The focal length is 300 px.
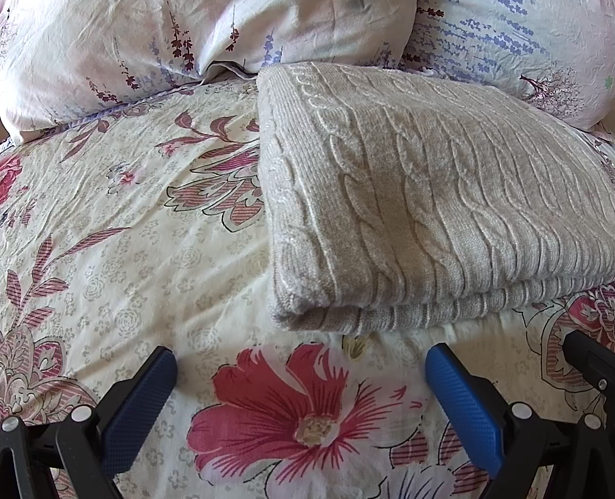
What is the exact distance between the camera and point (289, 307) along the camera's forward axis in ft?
0.292

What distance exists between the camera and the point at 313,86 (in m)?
0.140

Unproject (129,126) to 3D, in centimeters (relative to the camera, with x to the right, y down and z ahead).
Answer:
(-16.3, -11.6, 22.4)

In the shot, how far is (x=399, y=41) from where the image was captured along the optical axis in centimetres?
24.1

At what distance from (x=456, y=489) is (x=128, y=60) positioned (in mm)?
377

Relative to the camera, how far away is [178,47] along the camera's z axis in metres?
0.216

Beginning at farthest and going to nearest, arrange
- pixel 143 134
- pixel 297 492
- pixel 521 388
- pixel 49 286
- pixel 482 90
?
1. pixel 143 134
2. pixel 482 90
3. pixel 49 286
4. pixel 521 388
5. pixel 297 492

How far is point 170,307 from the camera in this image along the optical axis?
0.377ft

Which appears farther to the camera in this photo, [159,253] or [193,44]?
[193,44]

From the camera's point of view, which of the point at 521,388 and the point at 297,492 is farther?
the point at 521,388

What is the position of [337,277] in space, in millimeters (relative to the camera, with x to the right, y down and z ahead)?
(9, 8, 87)

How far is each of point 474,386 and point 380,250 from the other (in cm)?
5.4

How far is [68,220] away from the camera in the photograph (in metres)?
0.155

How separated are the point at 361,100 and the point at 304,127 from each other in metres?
0.035

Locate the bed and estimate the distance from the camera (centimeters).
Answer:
(60,251), 13.8 centimeters

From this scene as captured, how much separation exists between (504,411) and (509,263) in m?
0.060

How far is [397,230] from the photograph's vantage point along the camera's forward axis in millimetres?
106

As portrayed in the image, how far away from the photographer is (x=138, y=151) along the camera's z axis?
0.199 meters

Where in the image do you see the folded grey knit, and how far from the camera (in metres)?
(440, 202), 0.113 metres
